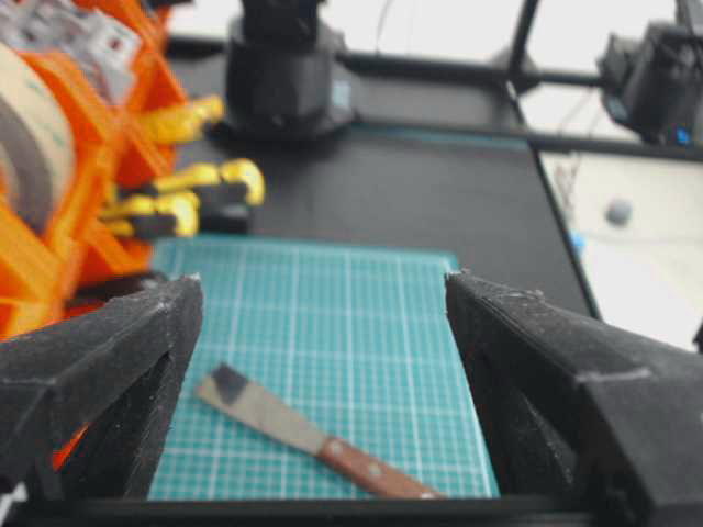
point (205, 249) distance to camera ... 0.614 meters.
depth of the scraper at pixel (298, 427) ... 0.490 meters.
